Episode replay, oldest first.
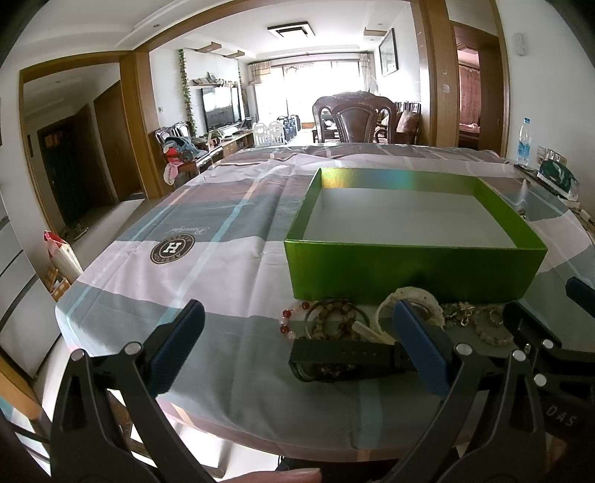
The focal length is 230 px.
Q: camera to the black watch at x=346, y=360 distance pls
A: Around 13.0 centimetres.
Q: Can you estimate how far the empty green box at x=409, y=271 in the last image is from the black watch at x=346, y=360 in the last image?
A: Around 9.4 centimetres.
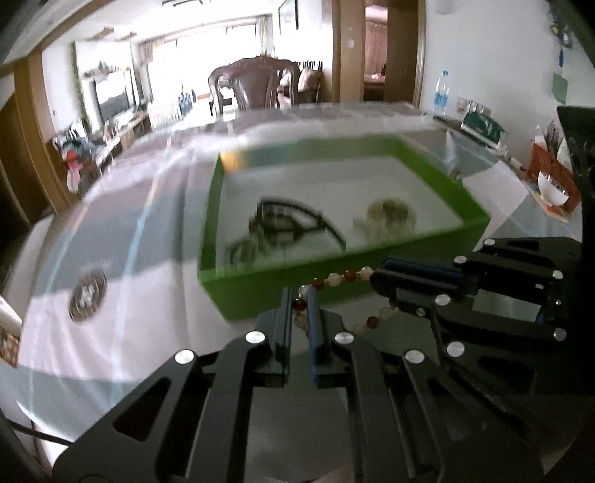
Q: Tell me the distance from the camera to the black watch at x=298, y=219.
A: Around 28.2 centimetres.
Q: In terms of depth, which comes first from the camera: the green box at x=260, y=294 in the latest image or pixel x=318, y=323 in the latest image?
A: Pixel x=318, y=323 in the latest image.
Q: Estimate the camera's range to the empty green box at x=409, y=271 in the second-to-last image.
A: Around 17.7 centimetres.
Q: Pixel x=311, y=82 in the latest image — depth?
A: Around 226.0 centimetres.
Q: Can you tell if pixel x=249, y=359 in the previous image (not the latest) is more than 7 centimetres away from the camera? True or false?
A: True.
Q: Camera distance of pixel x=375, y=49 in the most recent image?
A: Around 391.4 centimetres.
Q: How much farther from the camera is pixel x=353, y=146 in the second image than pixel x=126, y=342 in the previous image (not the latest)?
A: 13.5 centimetres.
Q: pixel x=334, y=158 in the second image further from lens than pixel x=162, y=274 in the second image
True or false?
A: True.
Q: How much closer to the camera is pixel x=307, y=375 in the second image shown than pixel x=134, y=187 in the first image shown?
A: 275.0 centimetres.
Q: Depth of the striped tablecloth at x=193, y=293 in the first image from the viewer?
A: Around 24.4 centimetres.
